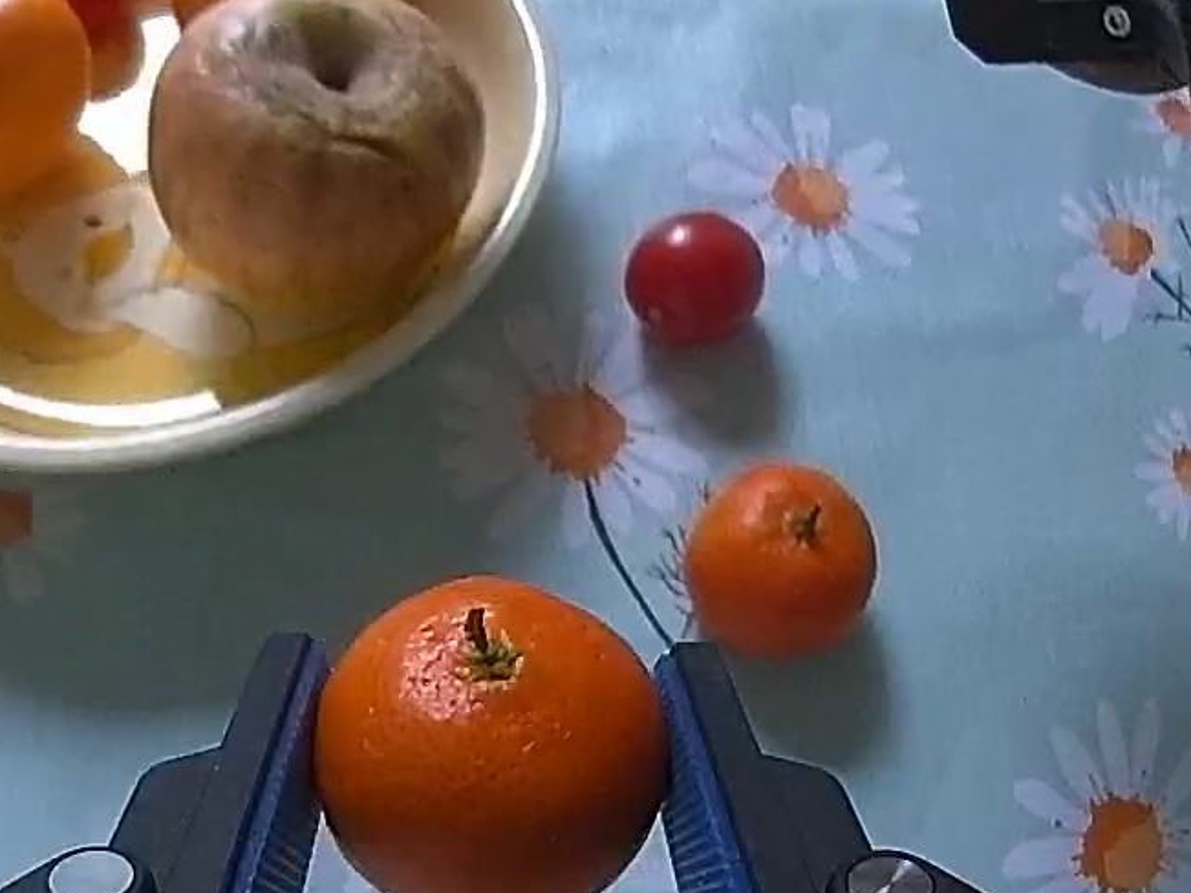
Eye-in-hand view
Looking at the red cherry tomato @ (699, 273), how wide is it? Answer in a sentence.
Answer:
A gripper closing on the red cherry tomato @ (699, 273) needs an opening of about 1.2 inches.
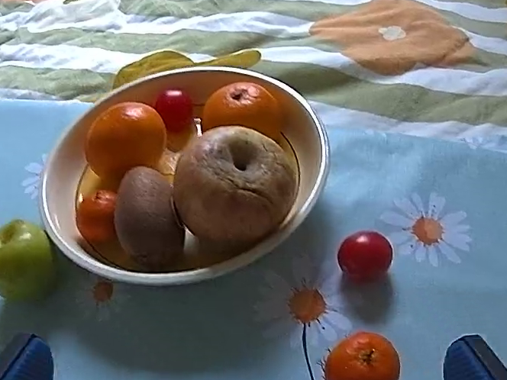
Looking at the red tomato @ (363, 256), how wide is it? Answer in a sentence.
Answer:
A gripper closing on the red tomato @ (363, 256) needs an opening of about 1.3 inches.
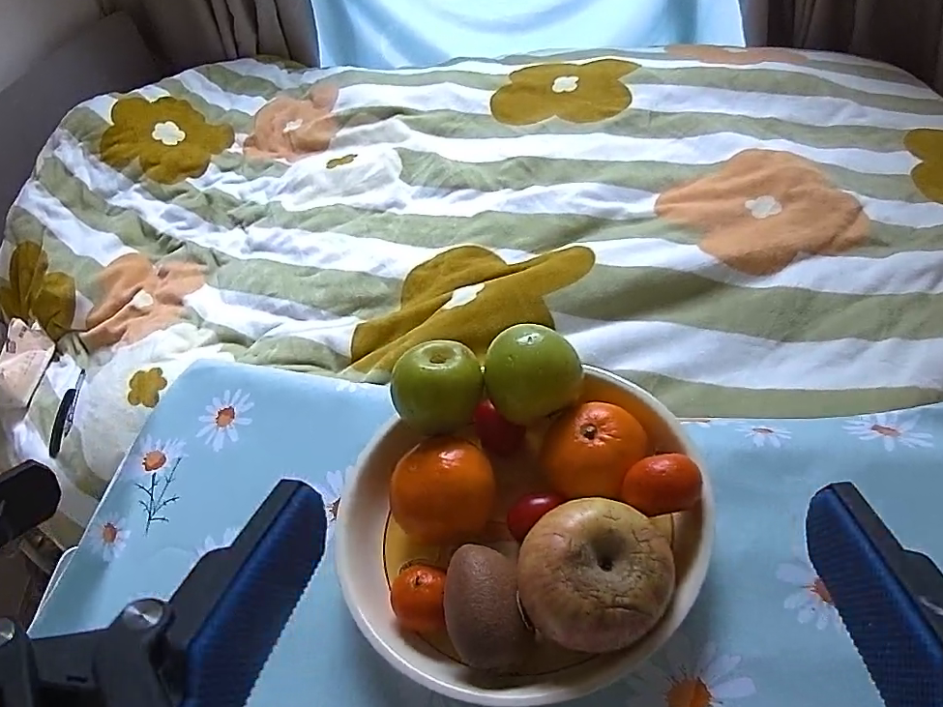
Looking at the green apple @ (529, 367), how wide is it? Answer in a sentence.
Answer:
A gripper closing on the green apple @ (529, 367) needs an opening of about 2.0 inches.
